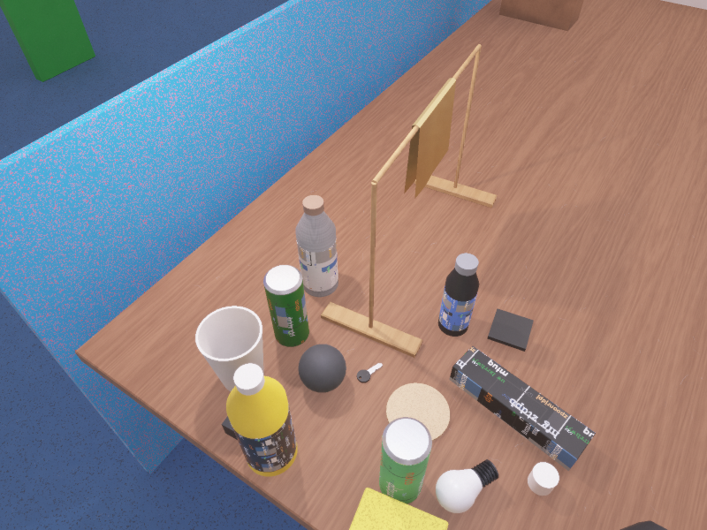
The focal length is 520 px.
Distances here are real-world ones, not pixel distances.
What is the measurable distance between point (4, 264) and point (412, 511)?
634 millimetres

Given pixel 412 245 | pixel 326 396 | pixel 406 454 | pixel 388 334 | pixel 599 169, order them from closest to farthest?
1. pixel 406 454
2. pixel 326 396
3. pixel 388 334
4. pixel 412 245
5. pixel 599 169

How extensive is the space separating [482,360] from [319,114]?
75.4 cm

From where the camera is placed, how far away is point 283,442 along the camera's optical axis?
614mm

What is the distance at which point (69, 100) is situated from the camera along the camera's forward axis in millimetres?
2412

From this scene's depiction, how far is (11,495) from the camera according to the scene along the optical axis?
123.3 cm

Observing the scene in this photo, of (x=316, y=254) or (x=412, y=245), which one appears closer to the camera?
(x=316, y=254)

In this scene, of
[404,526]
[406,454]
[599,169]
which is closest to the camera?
[406,454]

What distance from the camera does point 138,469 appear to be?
1.272 meters

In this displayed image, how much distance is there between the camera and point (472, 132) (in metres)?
1.162

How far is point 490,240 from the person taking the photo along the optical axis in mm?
938

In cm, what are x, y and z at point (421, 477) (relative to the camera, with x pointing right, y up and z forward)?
(7.6, -23.8, 58.6)

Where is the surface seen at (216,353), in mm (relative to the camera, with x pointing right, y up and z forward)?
(-191, -125, 734)

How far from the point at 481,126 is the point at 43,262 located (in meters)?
0.902

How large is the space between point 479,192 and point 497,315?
292 millimetres

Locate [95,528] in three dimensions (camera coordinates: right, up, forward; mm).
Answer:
(-582, -596, 1183)

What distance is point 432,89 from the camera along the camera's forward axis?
1287 mm

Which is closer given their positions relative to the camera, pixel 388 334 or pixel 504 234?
pixel 388 334

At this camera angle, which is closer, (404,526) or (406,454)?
(406,454)

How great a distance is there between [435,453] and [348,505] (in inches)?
5.08

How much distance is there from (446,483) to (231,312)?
0.349 meters

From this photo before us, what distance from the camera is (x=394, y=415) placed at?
0.712m

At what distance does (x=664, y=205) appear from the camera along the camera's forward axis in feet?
3.268
